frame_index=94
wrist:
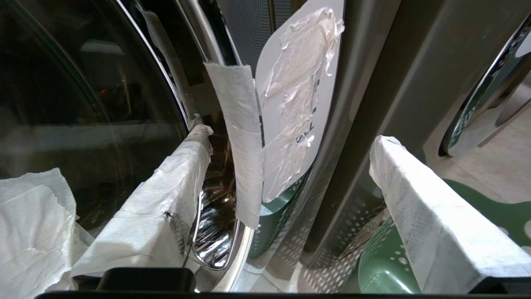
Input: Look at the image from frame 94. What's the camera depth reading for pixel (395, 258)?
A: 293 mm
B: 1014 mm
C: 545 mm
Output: C
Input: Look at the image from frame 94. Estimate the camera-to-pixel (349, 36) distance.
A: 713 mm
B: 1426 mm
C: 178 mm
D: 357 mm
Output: C
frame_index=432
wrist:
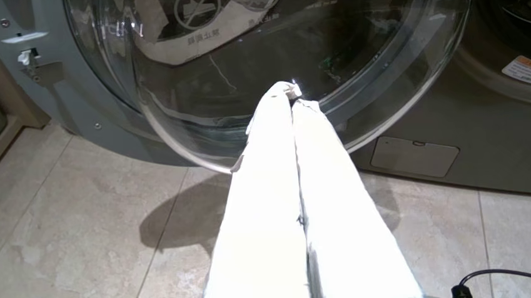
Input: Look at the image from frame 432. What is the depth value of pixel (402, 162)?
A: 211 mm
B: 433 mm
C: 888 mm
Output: C
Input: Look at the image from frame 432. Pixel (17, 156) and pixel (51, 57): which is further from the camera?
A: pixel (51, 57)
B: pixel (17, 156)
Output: B
